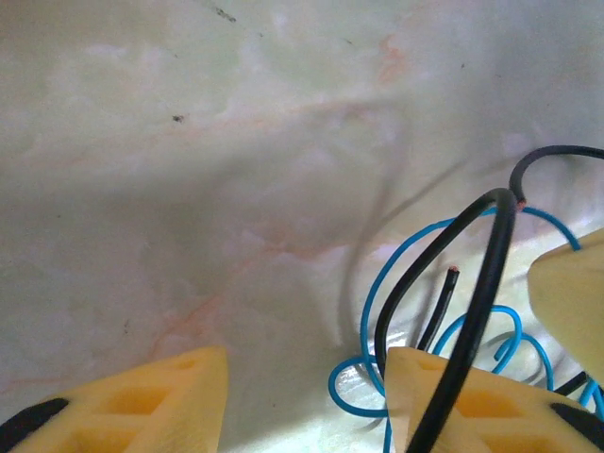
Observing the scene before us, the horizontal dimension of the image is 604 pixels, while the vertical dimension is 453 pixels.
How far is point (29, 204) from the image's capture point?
0.08 meters

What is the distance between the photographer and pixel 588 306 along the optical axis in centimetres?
7.9

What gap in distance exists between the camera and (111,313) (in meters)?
0.09

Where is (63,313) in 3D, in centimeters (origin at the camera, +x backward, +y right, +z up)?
(-8.5, -5.5, -2.0)

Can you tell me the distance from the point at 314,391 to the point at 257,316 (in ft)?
0.09

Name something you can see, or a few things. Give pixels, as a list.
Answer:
- black cable (481, 284)

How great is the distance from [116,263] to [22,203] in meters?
0.02

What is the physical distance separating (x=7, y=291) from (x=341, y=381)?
0.285 ft

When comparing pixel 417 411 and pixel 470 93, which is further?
pixel 470 93

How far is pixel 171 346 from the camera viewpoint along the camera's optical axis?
0.09 m

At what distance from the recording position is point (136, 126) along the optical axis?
0.09 meters

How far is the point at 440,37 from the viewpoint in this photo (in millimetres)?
116

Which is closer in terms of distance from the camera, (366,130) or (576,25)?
(366,130)

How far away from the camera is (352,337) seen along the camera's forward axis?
4.28 inches

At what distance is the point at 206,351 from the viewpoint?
85 millimetres

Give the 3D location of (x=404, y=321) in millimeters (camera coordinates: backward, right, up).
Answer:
(-114, 32, -29)

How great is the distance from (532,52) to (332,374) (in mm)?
128

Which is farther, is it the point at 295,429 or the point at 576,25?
the point at 576,25
